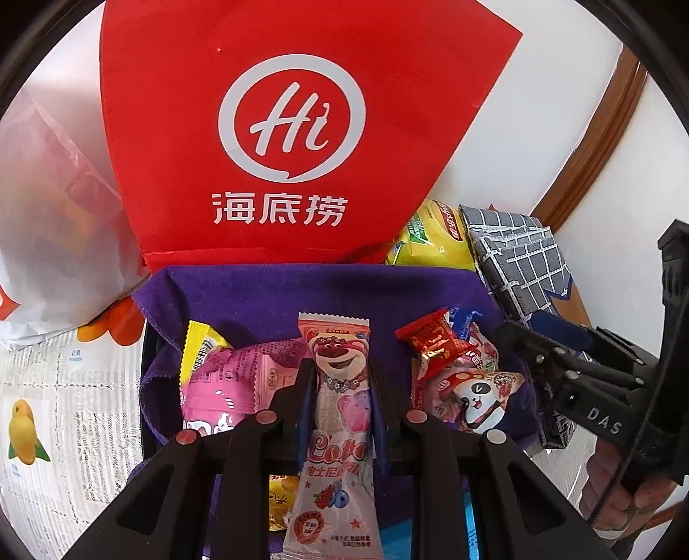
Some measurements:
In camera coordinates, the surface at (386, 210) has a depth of 196 millimetres.
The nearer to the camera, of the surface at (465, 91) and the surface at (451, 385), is the surface at (465, 91).
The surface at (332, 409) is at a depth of 94 millimetres.
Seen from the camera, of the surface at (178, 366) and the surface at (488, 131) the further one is the surface at (488, 131).
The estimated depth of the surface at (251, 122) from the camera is 114 millimetres.
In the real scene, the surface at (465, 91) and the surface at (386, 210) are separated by 111 millimetres, point to point.
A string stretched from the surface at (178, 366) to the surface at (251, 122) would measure 163 millimetres.
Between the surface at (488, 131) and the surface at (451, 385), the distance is 343 millimetres.
